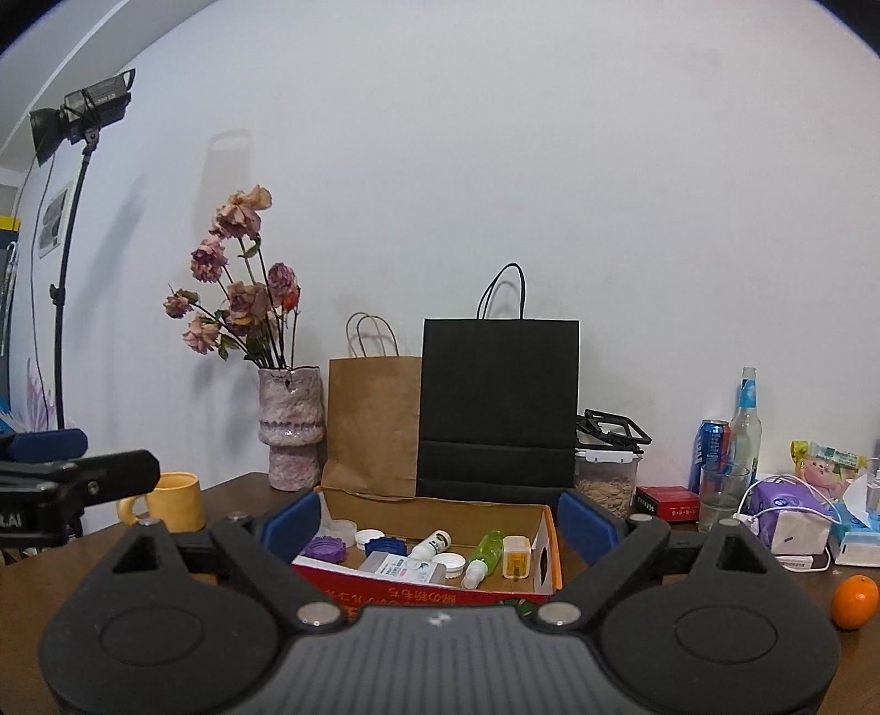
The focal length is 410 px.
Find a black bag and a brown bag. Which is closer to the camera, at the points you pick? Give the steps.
Black bag: pixel (499, 383), depth ≈ 63.4 cm
Brown bag: pixel (374, 395), depth ≈ 74.1 cm
Comparison: 63.4 < 74.1
Closer: black bag
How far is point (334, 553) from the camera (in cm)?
47.2
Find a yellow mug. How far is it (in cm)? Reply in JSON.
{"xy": [175, 500], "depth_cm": 49.4}
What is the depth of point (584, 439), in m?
0.616
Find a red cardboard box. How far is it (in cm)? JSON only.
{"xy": [411, 520], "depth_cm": 55.6}
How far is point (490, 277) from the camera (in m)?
0.730
